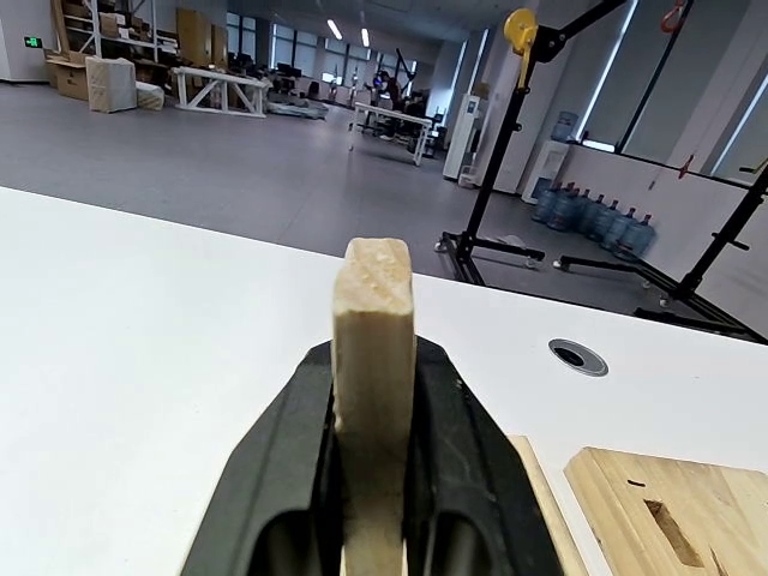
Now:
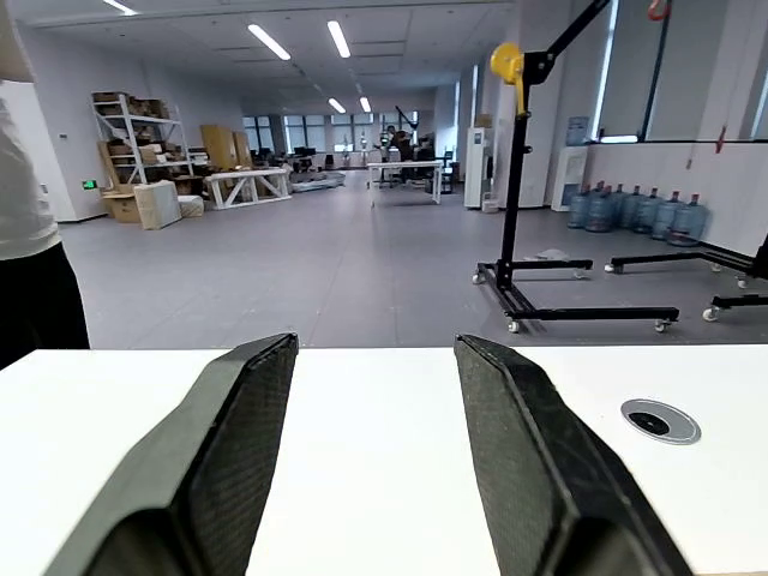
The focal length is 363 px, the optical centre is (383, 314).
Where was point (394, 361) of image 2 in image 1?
hidden
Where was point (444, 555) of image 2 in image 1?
hidden
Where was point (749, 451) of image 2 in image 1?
[642, 390]
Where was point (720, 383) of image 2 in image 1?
[632, 342]
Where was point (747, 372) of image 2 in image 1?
[654, 339]
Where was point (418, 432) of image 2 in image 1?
hidden
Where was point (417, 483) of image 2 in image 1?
hidden
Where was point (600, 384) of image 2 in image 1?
[537, 323]
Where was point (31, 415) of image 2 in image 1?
out of view
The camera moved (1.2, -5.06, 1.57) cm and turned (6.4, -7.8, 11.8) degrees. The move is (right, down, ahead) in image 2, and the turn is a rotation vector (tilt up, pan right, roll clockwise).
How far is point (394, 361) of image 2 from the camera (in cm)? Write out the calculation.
In image 1: hidden, so can't triangulate
Depth by eye: about 36.5 cm
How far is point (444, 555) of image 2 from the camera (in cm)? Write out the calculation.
In image 1: hidden, so can't triangulate
Depth by eye: about 20.2 cm
